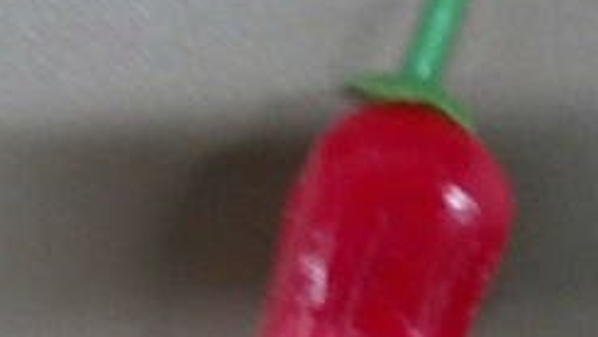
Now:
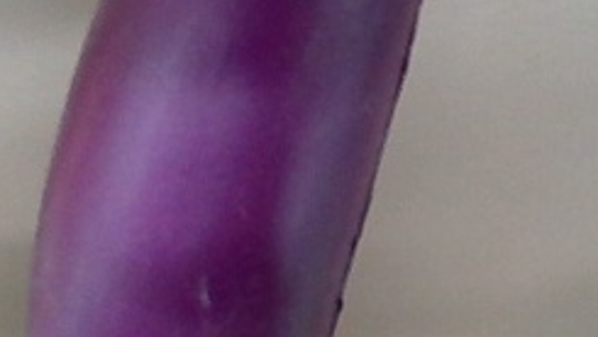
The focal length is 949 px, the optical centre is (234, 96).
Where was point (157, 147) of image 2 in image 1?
moved
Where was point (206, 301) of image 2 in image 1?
moved
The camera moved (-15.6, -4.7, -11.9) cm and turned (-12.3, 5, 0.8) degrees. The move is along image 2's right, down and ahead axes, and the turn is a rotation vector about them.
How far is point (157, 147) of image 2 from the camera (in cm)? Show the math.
Match in image 1: it moved, so can't triangulate
Depth by eye ≈ 9.5 cm
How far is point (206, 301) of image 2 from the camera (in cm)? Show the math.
Match in image 1: it moved, so can't triangulate
Depth by eye ≈ 9.8 cm
